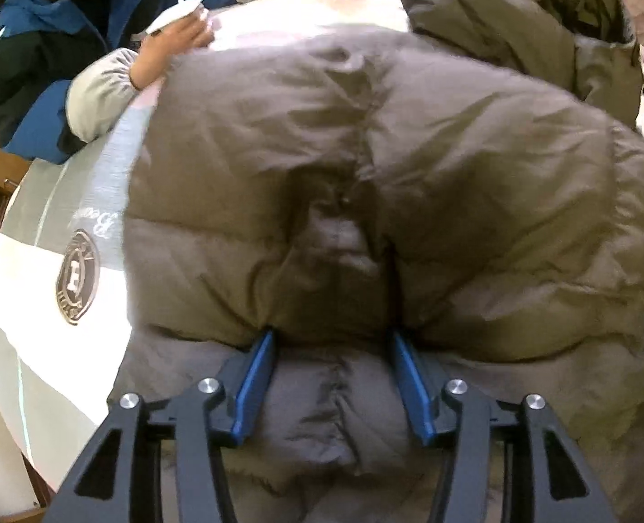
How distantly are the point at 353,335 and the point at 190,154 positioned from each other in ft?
0.343

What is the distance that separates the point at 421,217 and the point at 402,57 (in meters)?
0.088

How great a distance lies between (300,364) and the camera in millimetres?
111

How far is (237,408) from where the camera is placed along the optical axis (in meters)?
0.070

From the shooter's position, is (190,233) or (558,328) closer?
(558,328)

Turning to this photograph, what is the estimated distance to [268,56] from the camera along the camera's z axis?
0.364 feet

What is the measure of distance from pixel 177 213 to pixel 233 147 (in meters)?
0.039

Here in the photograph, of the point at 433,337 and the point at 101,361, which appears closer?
the point at 433,337

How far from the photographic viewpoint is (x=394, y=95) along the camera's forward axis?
102mm

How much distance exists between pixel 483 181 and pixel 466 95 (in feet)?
0.131

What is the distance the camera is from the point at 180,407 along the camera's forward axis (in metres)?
0.064

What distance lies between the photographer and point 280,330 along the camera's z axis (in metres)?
0.111

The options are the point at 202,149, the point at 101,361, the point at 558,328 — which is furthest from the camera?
the point at 101,361

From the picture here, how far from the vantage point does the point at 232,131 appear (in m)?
0.104

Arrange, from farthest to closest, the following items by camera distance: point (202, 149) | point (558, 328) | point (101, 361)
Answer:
1. point (101, 361)
2. point (202, 149)
3. point (558, 328)

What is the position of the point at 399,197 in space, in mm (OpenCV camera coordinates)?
(28, -23, 95)

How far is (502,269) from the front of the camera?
90mm

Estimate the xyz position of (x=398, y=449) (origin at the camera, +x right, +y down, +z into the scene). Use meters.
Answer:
(0.030, 0.075, 0.090)

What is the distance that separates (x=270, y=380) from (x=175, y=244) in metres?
0.071

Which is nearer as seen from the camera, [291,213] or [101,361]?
[291,213]

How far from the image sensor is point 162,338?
0.377 ft

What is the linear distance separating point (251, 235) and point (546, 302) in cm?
11.9

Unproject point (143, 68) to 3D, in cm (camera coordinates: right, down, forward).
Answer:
(-20.1, -21.4, 20.6)
